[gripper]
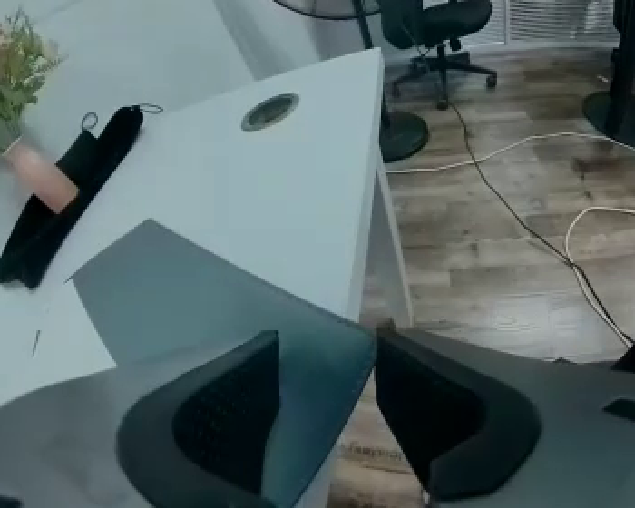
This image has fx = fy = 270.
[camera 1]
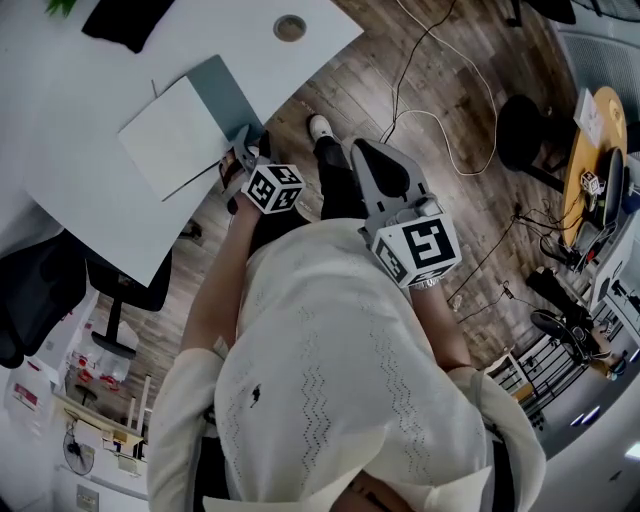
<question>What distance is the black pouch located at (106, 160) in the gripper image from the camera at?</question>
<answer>Approx. 345 mm</answer>
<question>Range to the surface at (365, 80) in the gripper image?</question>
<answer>Approx. 220 mm</answer>
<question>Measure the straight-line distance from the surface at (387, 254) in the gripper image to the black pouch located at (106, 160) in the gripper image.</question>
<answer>Approx. 475 mm</answer>
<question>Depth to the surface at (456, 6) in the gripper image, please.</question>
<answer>Approx. 991 mm</answer>
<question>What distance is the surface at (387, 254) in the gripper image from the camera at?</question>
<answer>Approx. 446 mm</answer>
